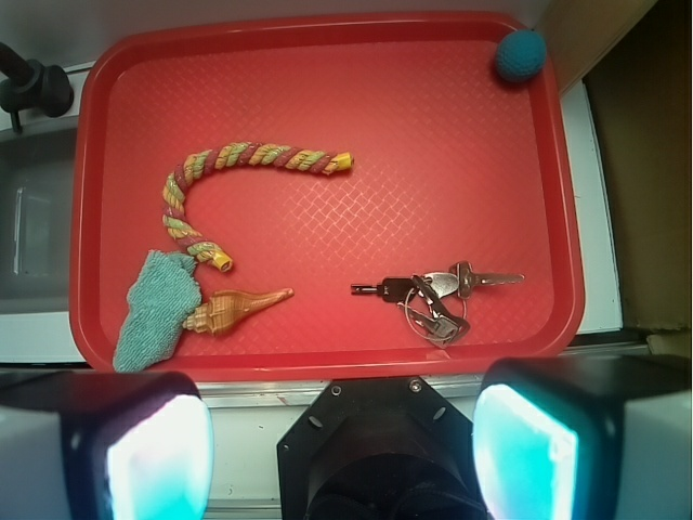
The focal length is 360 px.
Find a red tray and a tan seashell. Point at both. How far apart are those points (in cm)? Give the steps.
Red tray: at (324, 365), depth: about 28.7 cm
Tan seashell: at (233, 309), depth: about 29.6 cm
Offset across the image: about 8.8 cm
Depth offset = 29.6 - 28.7 = 0.9 cm
Straight-line distance = sqrt(offset across the image^2 + depth offset^2) = sqrt(8.8^2 + 0.9^2) = 8.8 cm
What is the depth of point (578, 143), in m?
0.326
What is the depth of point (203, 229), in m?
0.318
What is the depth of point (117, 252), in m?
0.318
